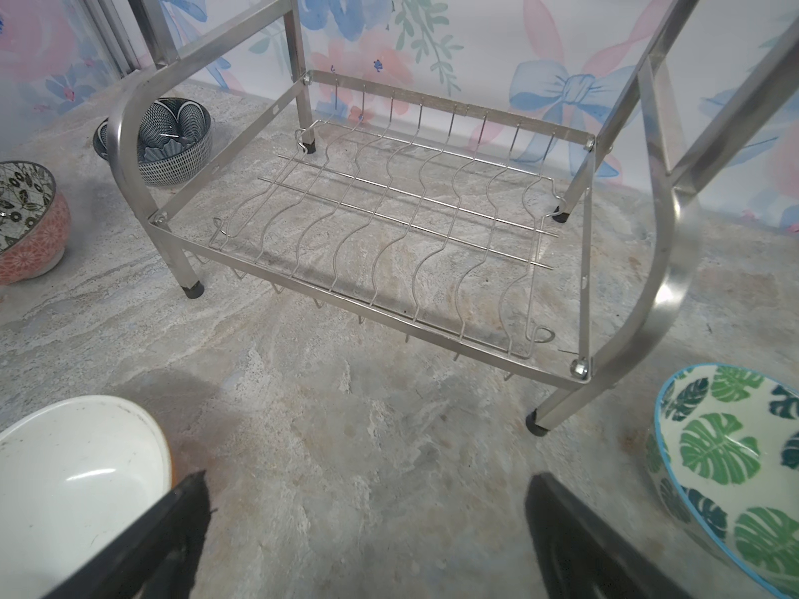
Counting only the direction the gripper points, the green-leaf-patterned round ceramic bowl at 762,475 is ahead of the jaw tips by 3.3 inches.
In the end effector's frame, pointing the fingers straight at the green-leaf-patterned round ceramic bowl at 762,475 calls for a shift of 10.3 inches right and 4.3 inches down.
